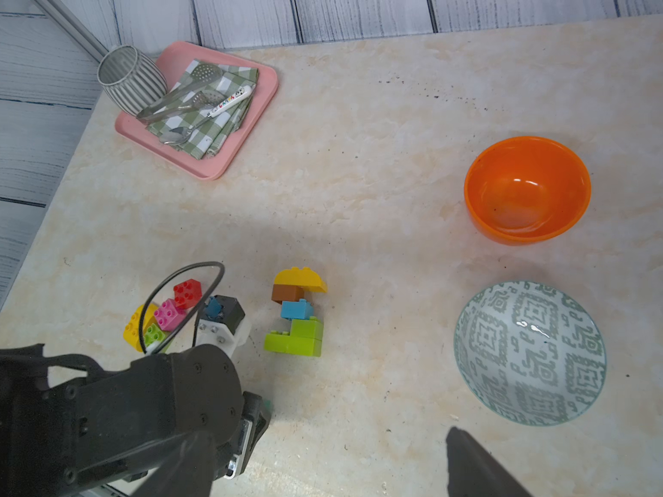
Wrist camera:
Question: To bring the orange bowl near (527, 191) to the middle of the view, should the viewport pan left or right?
Answer: right

Question: To hold on to the orange bowl near (527, 191) with a single half-width crop, which side should I cut away, right or left?
Answer: left

